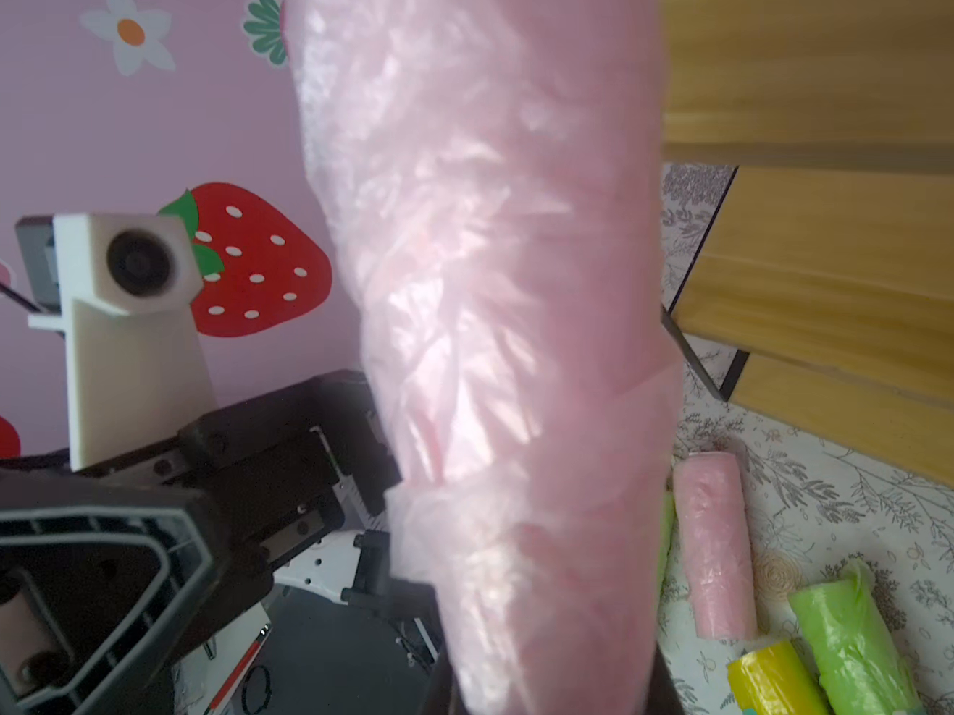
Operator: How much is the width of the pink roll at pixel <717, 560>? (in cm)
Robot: Approximately 5.6 centimeters.
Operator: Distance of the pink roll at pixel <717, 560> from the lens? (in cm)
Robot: Approximately 40.3 centimeters.
